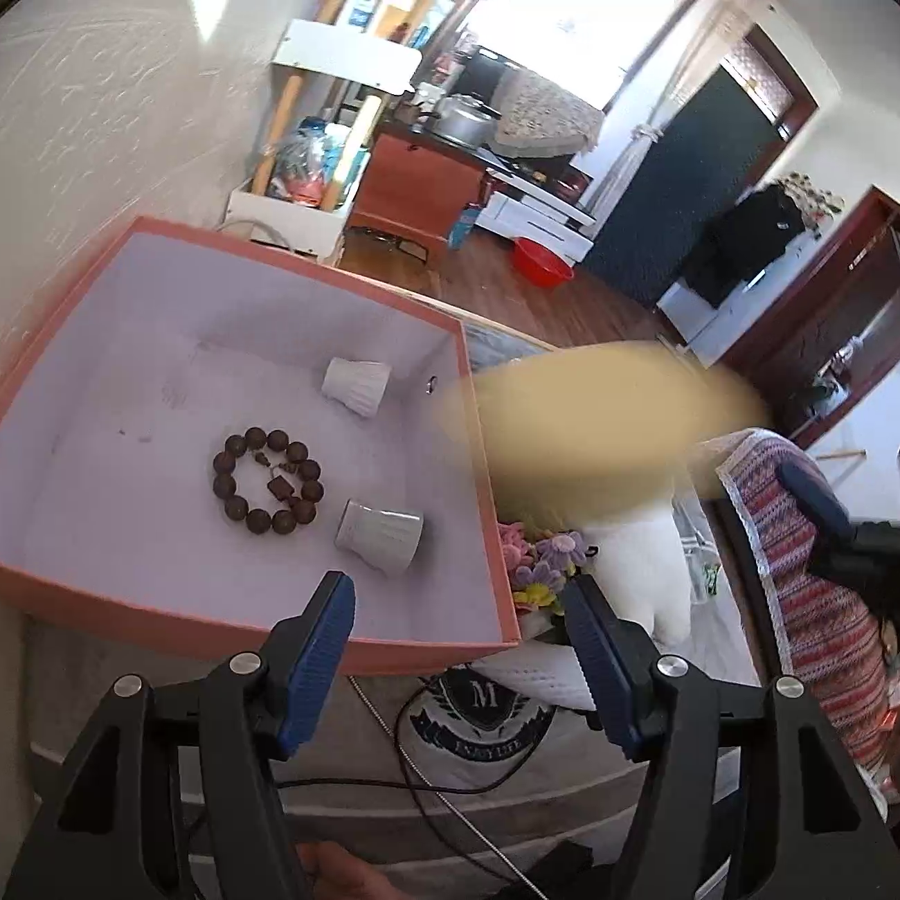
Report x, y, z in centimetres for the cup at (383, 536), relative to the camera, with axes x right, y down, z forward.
(-5.3, 5.2, 32.3)
